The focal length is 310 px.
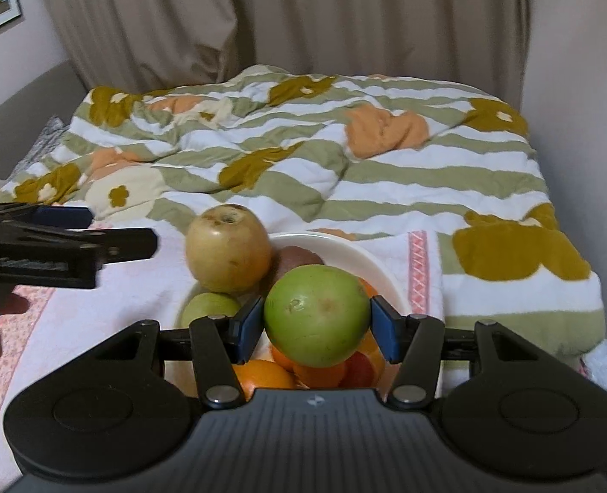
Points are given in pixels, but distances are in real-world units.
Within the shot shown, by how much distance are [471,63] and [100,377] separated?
139.9 cm

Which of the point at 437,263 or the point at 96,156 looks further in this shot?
the point at 96,156

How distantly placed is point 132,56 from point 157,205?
1.02 metres

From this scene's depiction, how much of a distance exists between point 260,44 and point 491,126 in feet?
3.13

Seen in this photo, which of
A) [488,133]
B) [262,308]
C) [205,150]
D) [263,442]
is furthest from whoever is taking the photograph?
[205,150]

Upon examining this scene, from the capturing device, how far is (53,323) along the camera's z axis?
12.19 inches

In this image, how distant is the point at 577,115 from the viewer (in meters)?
0.54

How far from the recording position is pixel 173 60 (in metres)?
1.14

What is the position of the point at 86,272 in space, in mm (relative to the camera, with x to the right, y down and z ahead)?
(-96, 13, 117)

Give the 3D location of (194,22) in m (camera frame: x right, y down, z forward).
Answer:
(-0.442, -0.872, 0.976)

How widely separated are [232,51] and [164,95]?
0.33 m

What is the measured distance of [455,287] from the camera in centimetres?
39.6

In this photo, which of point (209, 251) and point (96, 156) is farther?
point (96, 156)

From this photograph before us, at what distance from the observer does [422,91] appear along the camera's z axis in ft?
2.96

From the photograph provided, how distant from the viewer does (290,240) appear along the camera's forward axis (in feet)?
0.97

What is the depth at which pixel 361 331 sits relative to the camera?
4.93 inches

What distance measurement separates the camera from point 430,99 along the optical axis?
84.3 centimetres

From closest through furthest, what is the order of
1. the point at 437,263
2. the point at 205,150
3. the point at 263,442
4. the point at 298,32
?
1. the point at 263,442
2. the point at 437,263
3. the point at 205,150
4. the point at 298,32

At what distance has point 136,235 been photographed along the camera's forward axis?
0.17m

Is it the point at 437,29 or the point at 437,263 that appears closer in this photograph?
the point at 437,263

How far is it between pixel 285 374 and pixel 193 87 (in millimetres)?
1359

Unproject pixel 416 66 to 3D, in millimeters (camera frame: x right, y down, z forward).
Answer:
(449, -717, 1071)

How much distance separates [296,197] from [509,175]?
1.517 feet
